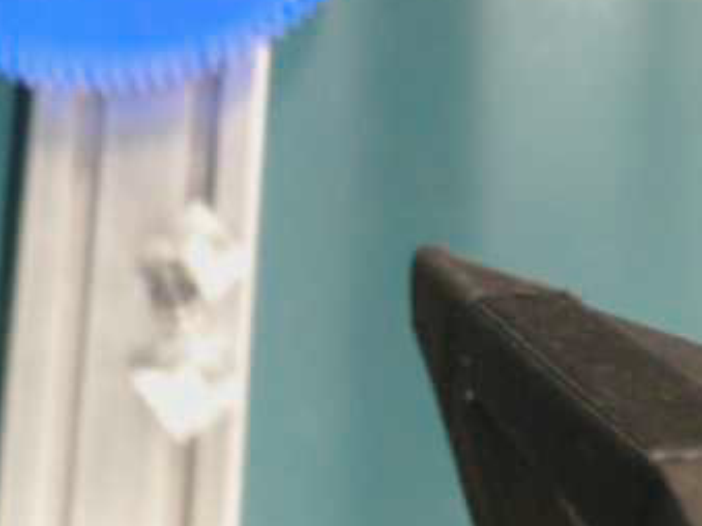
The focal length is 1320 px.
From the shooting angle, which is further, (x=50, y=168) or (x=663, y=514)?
(x=50, y=168)

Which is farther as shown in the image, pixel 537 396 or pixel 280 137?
pixel 280 137

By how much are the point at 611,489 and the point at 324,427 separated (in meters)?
0.25

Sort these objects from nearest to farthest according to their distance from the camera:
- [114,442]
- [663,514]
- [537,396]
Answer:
[663,514]
[537,396]
[114,442]

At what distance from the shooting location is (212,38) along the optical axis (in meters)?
0.32

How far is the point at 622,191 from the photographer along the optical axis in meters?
0.37

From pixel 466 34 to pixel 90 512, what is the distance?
0.17 metres

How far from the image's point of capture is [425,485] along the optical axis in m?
0.35

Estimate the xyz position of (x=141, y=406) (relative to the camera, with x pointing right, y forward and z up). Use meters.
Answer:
(-0.053, 0.330, -0.036)

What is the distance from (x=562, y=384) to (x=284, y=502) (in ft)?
0.80

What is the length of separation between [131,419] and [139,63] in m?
0.09

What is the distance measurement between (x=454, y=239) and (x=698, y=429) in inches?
10.40

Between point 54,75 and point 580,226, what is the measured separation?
0.488 feet

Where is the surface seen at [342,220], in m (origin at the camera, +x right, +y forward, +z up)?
(-0.002, 0.366, 0.012)

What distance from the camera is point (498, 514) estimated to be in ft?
0.46

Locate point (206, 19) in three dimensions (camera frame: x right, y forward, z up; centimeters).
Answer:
(-3.6, 32.3, 6.0)

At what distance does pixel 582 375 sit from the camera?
11.6cm

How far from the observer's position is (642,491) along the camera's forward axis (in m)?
0.10

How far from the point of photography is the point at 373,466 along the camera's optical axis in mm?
353

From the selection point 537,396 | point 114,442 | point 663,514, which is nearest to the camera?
point 663,514

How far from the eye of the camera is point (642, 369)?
117 mm

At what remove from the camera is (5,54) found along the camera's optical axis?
1.044 feet

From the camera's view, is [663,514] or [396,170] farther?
[396,170]
